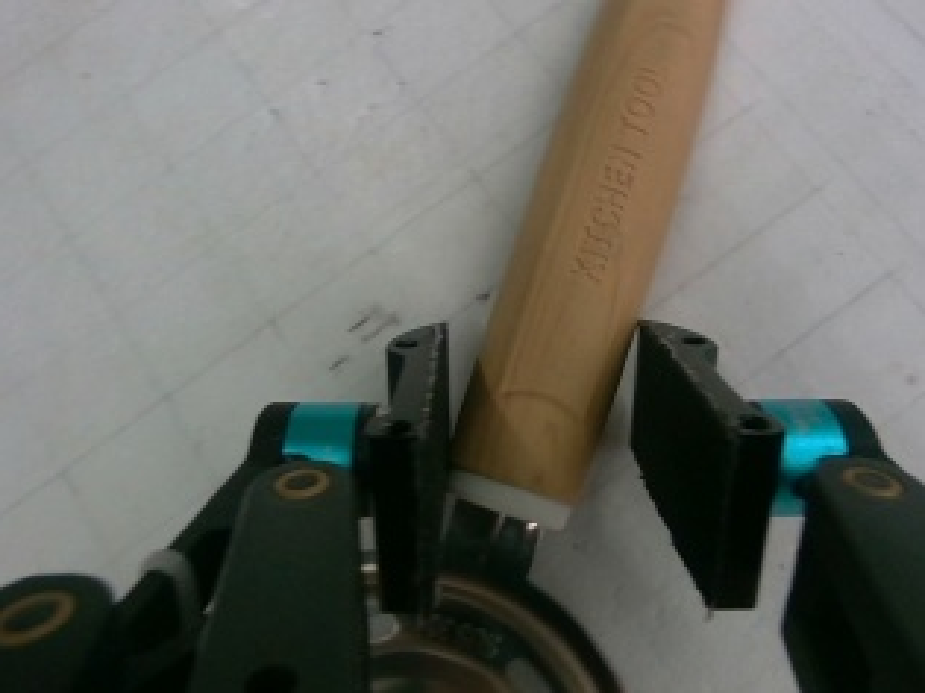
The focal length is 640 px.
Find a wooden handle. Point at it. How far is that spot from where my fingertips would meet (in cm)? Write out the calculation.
Where the fingertips would meet: pixel (528, 389), depth ≈ 11.2 cm
Wooden handle: pixel (579, 271), depth ≈ 8.8 cm
Forward = object depth - fingertip depth = 8.8 - 11.2 = -2.4 cm
Right of the fingertips ≈ 0.5 cm
Down from the fingertips ≈ -1.8 cm
Total distance = √(forward² + right² + down²) = √((-2.4)² + 0.5² + (-1.8)²) = 3.0 cm
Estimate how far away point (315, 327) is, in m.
0.117
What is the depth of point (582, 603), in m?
0.105
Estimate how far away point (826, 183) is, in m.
0.112
